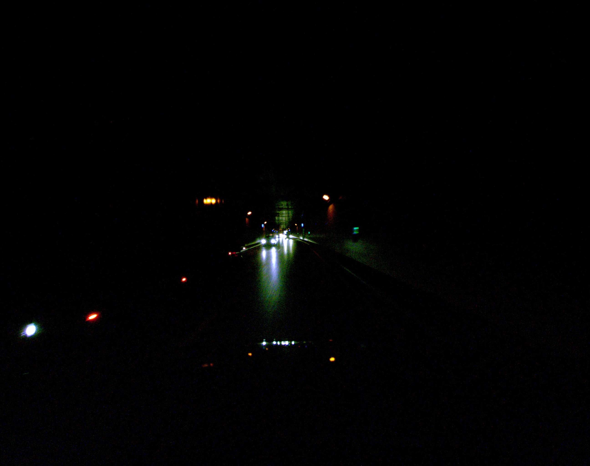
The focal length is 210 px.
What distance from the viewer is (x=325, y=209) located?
18910 mm

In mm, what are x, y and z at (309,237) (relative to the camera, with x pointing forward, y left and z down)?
(35350, -2272, 379)

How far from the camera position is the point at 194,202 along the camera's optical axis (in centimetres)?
448

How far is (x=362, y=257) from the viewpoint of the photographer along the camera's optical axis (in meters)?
8.67

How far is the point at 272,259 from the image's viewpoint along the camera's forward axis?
1362 centimetres

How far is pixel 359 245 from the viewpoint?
9.05 m

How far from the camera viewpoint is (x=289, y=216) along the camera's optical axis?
35.6 m

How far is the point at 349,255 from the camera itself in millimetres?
10720

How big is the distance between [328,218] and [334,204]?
299cm

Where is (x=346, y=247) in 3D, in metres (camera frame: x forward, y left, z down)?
(11.57, -2.79, 0.67)

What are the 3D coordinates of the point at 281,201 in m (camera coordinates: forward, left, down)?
(19.24, 1.40, -3.11)

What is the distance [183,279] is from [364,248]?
6.69 meters

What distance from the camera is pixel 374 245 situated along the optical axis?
7.30 m

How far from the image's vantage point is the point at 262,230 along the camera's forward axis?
140ft
